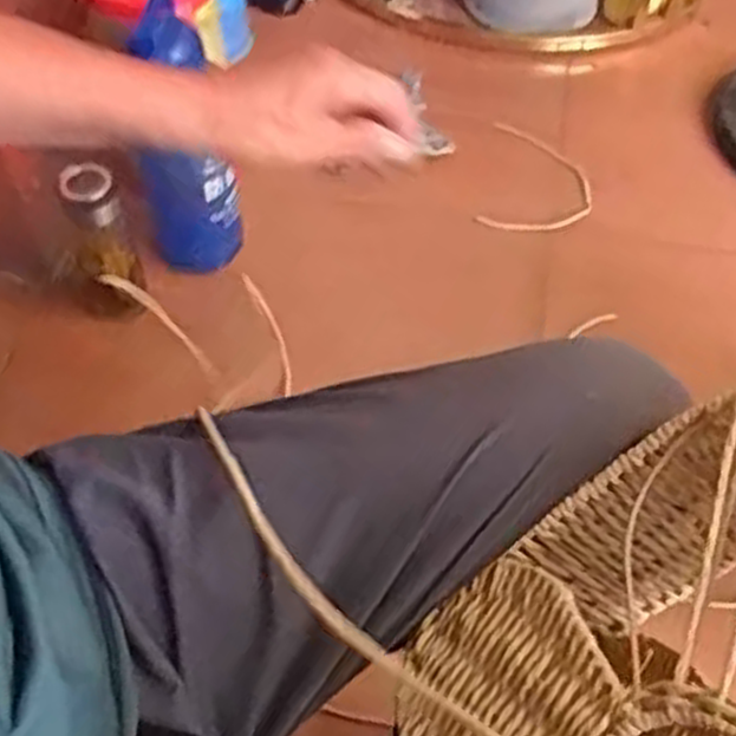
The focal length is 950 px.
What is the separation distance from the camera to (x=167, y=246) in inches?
43.43

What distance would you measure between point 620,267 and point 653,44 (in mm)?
436

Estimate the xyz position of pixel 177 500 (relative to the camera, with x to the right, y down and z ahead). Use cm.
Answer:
(-9.5, 6.6, 47.6)

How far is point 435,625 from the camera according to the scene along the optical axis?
0.483 m

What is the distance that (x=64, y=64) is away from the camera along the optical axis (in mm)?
514

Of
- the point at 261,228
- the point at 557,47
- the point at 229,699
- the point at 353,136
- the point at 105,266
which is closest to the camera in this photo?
the point at 229,699

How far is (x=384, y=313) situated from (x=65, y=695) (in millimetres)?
854

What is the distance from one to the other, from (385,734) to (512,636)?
45.7cm

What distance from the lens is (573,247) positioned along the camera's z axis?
115.9 cm

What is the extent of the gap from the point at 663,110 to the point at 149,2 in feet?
2.452

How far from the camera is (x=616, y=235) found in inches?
45.81

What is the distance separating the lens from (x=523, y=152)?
1274 millimetres

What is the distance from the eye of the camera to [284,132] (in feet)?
1.804

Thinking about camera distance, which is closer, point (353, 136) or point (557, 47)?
point (353, 136)

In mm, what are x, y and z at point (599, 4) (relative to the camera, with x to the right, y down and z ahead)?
(347, -544, 1413)

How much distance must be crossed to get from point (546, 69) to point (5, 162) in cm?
76.1

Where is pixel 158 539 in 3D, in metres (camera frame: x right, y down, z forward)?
(-0.101, 0.083, 0.463)

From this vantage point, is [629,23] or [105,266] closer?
[105,266]

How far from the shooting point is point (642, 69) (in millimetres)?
1359

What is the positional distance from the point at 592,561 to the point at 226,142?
1.005ft

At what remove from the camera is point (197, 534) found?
1.536 ft

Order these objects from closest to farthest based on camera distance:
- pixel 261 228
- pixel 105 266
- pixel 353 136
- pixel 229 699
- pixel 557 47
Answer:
1. pixel 229 699
2. pixel 353 136
3. pixel 105 266
4. pixel 261 228
5. pixel 557 47

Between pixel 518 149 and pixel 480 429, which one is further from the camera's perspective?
pixel 518 149
